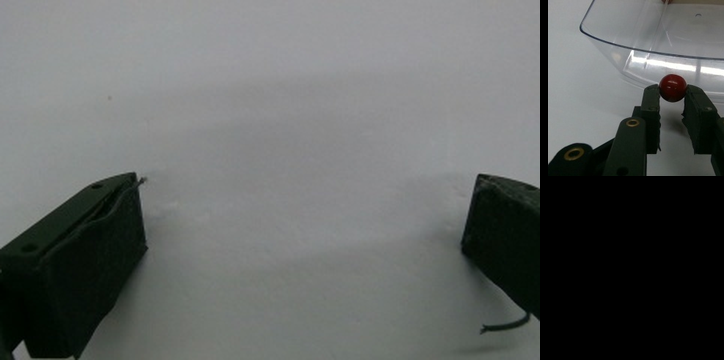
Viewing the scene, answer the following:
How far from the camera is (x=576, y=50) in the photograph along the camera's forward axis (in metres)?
0.194

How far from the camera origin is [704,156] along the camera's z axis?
0.099 m

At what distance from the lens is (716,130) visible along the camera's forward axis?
0.212 feet

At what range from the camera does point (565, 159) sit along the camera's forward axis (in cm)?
5.7

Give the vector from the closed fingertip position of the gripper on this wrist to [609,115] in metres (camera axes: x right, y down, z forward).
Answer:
(-0.047, 0.016, 0.027)

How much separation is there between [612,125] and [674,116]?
50 mm

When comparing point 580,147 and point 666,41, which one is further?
point 666,41

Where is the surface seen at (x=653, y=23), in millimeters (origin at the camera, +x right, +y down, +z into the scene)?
(20, -76, 185)

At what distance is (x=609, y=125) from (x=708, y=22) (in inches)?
5.64

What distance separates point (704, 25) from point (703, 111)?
12.9 cm

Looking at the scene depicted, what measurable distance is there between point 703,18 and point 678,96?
0.404ft

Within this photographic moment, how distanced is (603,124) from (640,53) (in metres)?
0.077

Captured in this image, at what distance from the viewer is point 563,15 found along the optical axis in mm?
248

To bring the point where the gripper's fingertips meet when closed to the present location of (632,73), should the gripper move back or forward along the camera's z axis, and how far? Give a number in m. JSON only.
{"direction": "forward", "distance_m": 0.043}

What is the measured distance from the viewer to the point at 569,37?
0.696 feet

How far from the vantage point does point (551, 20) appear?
247 mm

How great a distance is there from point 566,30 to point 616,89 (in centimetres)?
12.9

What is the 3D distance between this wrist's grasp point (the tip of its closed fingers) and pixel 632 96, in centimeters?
4.0

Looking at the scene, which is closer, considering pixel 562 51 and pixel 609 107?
pixel 609 107

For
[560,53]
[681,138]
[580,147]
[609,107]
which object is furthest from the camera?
[560,53]

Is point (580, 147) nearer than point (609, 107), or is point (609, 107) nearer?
point (580, 147)

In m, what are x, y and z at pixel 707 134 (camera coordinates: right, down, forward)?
(0.032, 0.021, 0.069)

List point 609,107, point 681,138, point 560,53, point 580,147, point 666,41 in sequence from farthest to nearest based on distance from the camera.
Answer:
point 560,53 → point 666,41 → point 609,107 → point 681,138 → point 580,147

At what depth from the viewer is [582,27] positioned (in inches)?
8.54

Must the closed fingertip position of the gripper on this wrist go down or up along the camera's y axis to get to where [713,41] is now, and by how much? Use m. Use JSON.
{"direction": "up", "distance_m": 0.052}

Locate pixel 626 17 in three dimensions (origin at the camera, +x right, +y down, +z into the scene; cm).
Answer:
(-1.1, -8.9, 20.4)

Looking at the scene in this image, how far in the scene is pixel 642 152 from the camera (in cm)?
5.3
